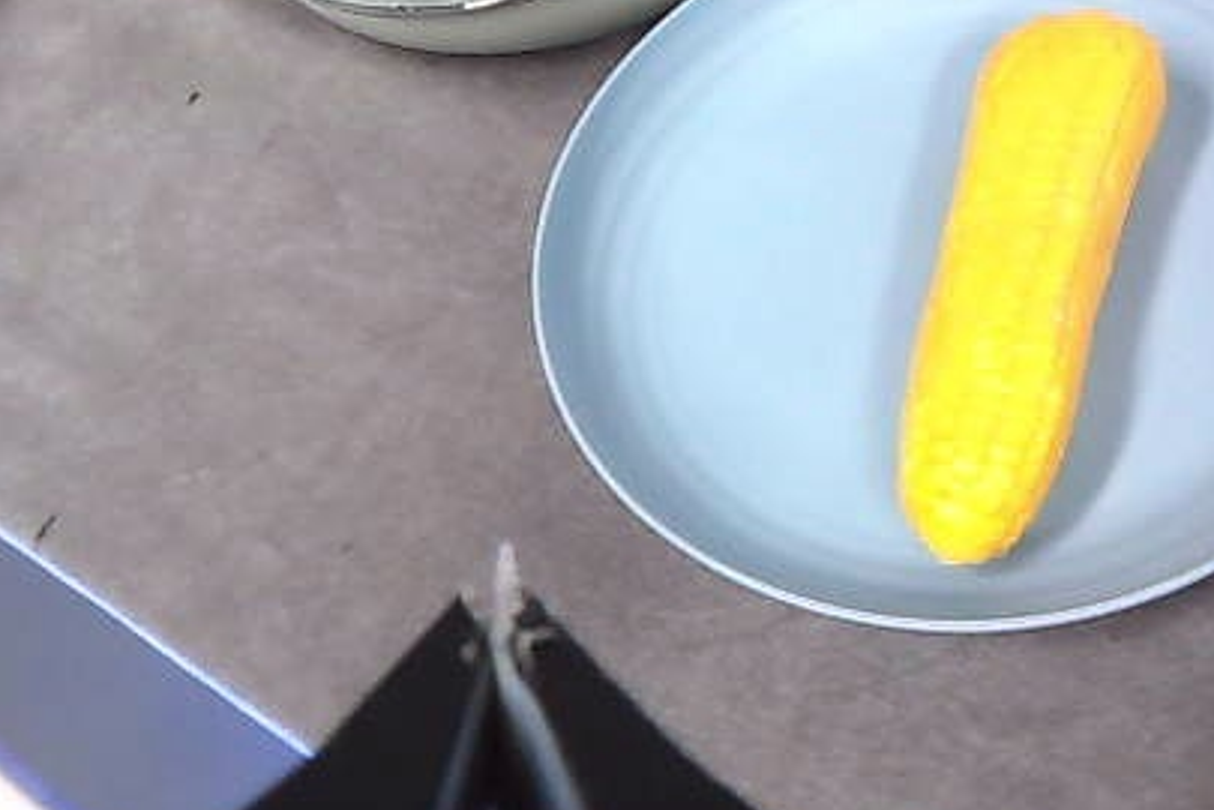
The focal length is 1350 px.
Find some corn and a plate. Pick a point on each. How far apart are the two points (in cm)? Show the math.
Corn: pixel (1035, 280), depth ≈ 28.5 cm
Plate: pixel (714, 220), depth ≈ 36.2 cm
Gap in the image plane ≈ 5.9 cm
Depth gap = 36.2 − 28.5 = 7.7 cm
Total distance = √(gap in the image plane² + depth gap²) = √(5.9² + 7.7²) = 9.7 cm
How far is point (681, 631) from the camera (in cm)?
31.6
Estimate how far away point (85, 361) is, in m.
0.42
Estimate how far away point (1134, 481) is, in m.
0.29
